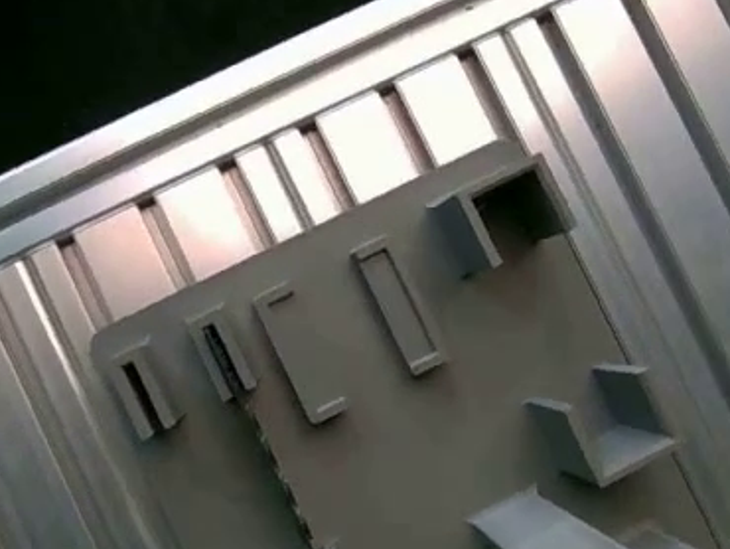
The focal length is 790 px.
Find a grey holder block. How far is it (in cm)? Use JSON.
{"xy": [596, 453], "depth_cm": 32.2}
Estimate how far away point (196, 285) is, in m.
0.340
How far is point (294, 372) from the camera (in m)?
0.328
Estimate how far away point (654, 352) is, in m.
0.344
